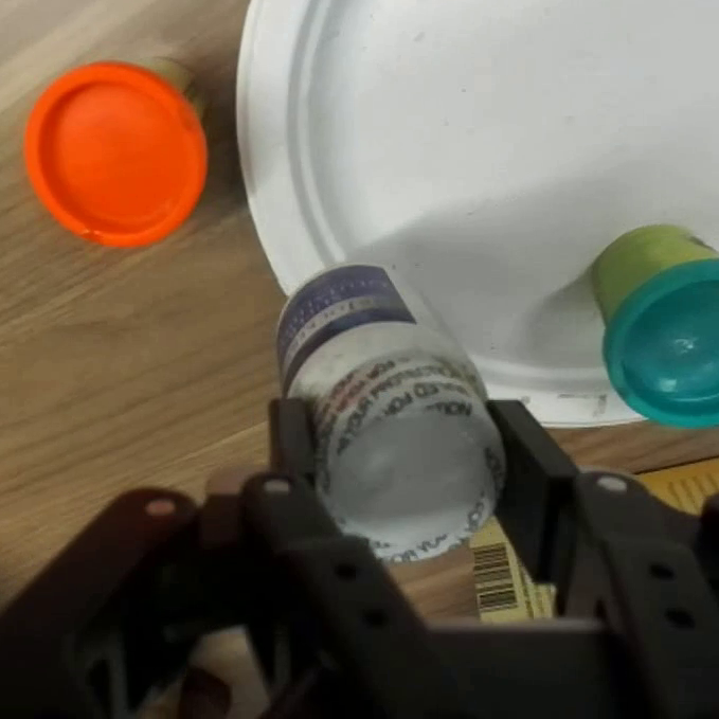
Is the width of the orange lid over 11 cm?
no
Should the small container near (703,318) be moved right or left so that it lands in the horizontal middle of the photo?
left
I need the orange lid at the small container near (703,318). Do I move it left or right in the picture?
right
